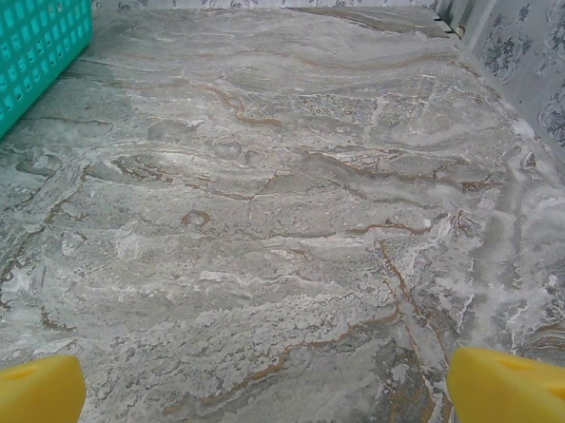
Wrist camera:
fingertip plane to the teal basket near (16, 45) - 0.17 m
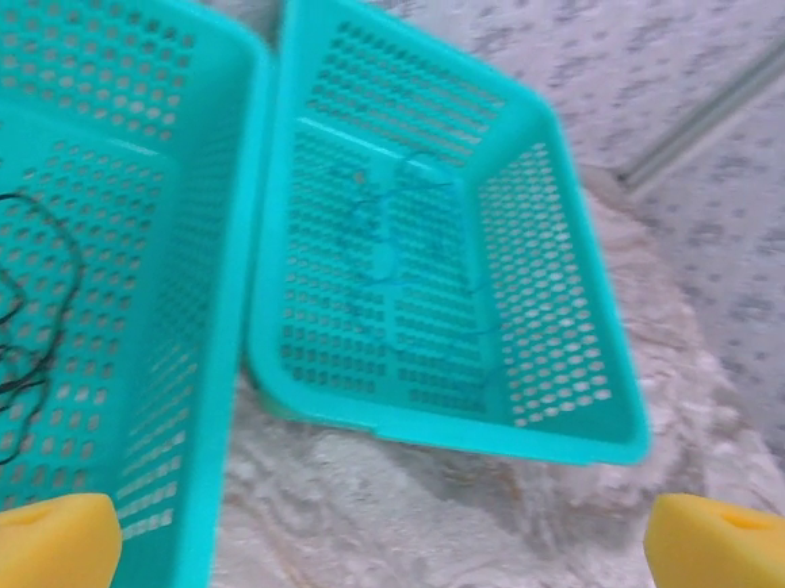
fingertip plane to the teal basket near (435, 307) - 0.34 m
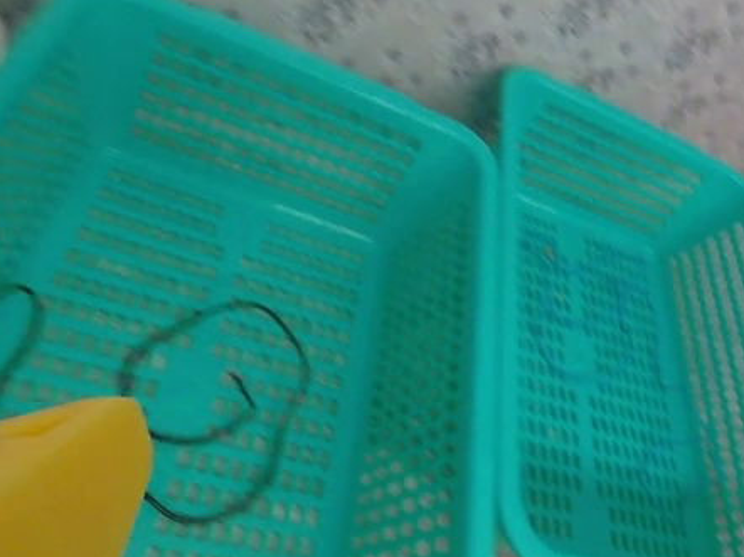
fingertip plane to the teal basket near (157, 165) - 0.31 m
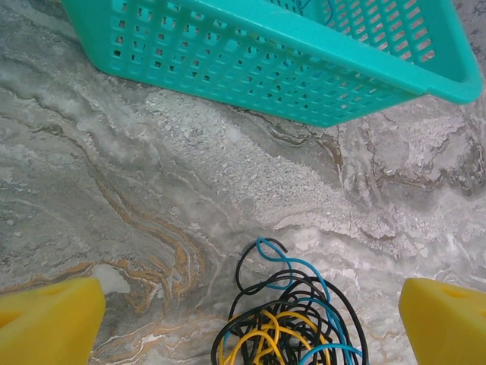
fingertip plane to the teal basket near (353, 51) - 0.08 m
